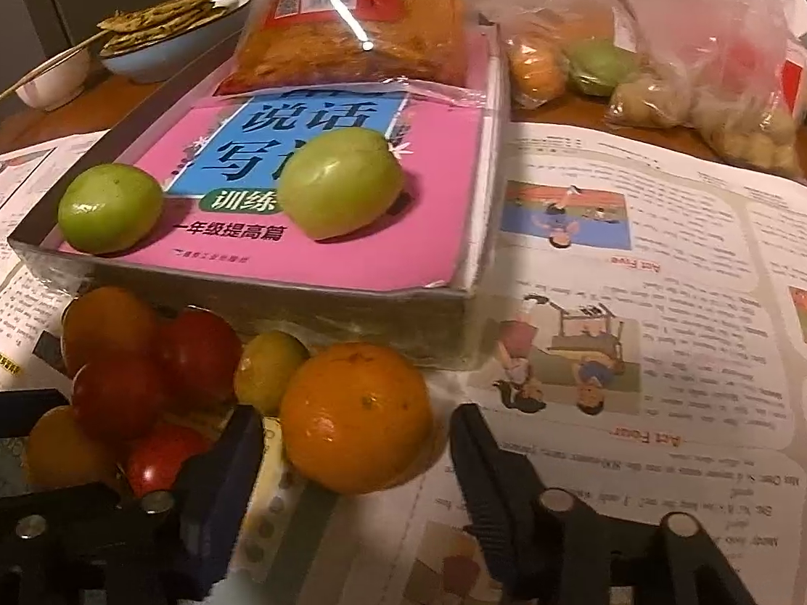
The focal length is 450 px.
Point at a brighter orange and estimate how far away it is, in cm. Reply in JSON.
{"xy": [353, 412], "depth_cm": 10.7}
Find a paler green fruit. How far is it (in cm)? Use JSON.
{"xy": [345, 176], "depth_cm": 15.4}
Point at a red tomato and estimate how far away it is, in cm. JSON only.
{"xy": [155, 461], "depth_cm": 11.1}
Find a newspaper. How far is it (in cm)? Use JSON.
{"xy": [691, 347], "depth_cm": 13.4}
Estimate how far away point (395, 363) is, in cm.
11.6
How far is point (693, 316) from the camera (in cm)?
14.2
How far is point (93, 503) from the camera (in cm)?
10.1
